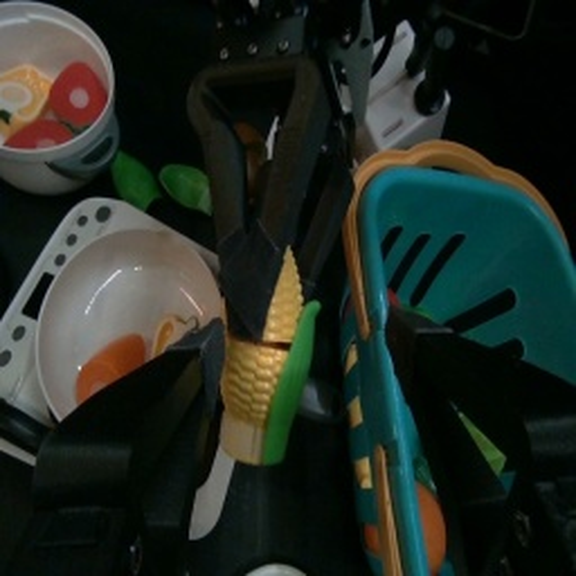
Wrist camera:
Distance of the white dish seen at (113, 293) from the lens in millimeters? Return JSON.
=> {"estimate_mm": 248}
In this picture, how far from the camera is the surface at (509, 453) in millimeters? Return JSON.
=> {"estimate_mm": 76}
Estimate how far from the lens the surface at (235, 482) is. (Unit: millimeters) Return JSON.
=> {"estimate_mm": 276}
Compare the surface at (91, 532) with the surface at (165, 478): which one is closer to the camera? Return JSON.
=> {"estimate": "surface at (91, 532)"}
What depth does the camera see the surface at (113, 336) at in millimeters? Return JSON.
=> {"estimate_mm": 240}
